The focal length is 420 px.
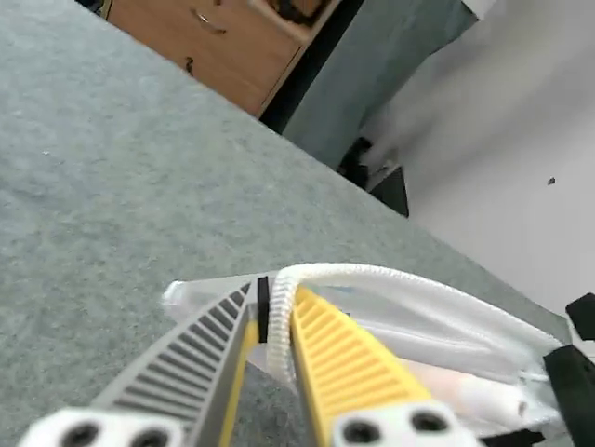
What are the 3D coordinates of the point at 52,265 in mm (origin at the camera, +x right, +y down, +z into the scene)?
(-182, 37, 328)

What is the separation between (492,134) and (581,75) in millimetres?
250

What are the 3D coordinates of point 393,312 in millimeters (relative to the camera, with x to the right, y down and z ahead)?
(43, 39, 174)

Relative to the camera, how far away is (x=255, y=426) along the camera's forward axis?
0.348 m

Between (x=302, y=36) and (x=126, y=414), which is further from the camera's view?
(x=302, y=36)

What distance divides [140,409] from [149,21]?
1204 millimetres

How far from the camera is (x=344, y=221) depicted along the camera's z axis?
1.889 ft

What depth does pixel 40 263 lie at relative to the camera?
0.324 meters

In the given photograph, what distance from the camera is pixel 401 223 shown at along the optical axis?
2.148 feet

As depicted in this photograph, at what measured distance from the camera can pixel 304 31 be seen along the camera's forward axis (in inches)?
45.74

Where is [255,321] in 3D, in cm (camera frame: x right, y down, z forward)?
(-1.0, 3.1, 12.4)

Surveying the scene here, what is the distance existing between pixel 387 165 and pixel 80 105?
131.0 centimetres

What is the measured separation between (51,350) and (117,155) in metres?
0.199

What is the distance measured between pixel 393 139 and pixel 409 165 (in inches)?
8.36

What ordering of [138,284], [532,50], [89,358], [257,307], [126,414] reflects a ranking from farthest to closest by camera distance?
[532,50] → [138,284] → [89,358] → [257,307] → [126,414]

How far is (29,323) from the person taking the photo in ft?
0.977

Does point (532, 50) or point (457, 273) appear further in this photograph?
point (532, 50)

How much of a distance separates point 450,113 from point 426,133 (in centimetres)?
10.3

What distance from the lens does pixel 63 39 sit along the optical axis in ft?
1.537

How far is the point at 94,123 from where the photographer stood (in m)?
0.428

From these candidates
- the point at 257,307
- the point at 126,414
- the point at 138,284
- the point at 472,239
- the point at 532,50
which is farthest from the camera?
the point at 532,50

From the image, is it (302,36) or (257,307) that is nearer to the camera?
(257,307)

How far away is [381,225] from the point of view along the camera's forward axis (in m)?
0.621
